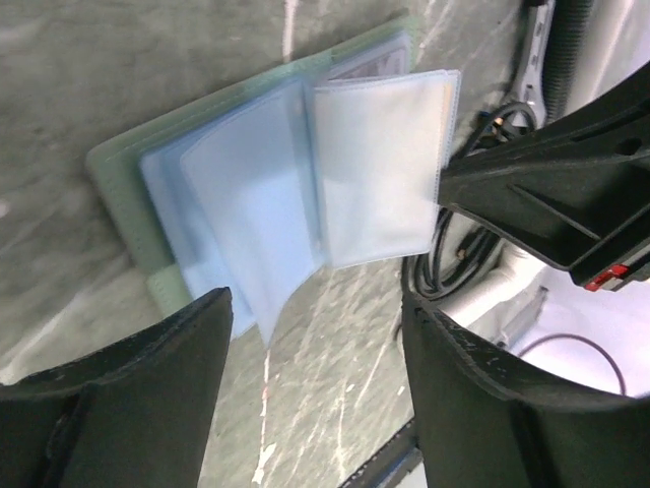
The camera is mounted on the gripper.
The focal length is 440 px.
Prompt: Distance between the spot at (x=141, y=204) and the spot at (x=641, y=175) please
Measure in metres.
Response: About 0.196 m

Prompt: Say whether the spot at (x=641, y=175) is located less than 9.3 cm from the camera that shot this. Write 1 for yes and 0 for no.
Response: 0

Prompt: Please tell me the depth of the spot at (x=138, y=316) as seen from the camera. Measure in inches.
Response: About 6.5 in

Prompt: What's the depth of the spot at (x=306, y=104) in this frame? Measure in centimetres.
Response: About 17.7 cm

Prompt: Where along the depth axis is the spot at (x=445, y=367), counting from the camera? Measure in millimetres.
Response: About 89 mm

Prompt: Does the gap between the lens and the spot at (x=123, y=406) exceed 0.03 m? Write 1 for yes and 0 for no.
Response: 1

